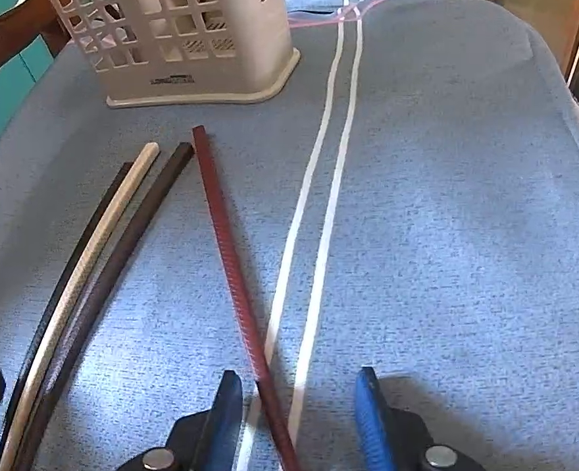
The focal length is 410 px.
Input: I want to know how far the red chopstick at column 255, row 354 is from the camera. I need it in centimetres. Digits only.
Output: 13.0
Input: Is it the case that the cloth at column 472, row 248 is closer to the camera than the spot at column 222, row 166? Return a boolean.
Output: true
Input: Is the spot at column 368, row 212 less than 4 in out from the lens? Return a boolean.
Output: false
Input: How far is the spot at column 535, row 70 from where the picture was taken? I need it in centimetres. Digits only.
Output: 18.5
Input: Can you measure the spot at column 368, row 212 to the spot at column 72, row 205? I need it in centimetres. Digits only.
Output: 15.5
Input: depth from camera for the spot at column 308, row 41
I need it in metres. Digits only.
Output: 0.253
